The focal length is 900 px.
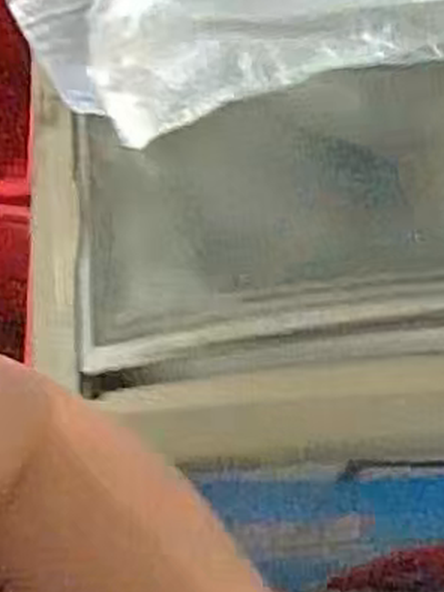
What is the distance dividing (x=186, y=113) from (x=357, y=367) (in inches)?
9.92

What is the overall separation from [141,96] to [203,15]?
0.11m

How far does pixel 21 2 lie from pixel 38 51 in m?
0.07

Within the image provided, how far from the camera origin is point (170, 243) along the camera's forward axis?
74.8 cm

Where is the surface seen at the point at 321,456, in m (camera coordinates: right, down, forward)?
(0.068, 0.111, 0.648)

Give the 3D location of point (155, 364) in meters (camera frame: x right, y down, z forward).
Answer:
(-0.050, 0.051, 0.671)

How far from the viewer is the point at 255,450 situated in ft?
2.09

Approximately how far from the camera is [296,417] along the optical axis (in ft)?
2.06

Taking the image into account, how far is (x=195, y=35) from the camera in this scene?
2.538ft

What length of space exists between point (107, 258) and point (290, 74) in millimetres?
211

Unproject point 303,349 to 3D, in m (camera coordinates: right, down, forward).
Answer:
(0.056, 0.038, 0.649)

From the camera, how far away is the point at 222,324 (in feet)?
2.19

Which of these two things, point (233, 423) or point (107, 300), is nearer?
point (233, 423)

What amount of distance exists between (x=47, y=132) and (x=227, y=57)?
17.0 cm

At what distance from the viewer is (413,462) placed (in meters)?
0.67

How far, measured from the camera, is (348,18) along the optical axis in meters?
0.77

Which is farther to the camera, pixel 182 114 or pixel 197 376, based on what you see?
pixel 182 114

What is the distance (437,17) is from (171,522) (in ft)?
1.75

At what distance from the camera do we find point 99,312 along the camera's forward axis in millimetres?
709

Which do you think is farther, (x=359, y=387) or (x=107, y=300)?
(x=107, y=300)

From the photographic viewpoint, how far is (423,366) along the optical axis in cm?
64.4
